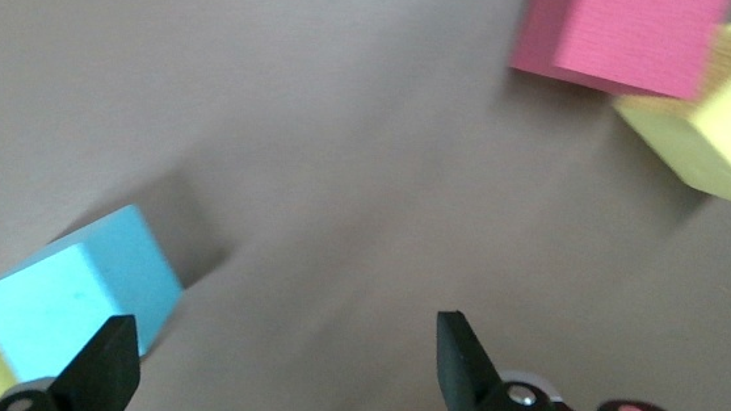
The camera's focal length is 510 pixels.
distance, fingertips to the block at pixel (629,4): 0.180 m
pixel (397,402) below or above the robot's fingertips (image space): below
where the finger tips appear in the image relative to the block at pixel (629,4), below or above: below
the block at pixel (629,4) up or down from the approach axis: up
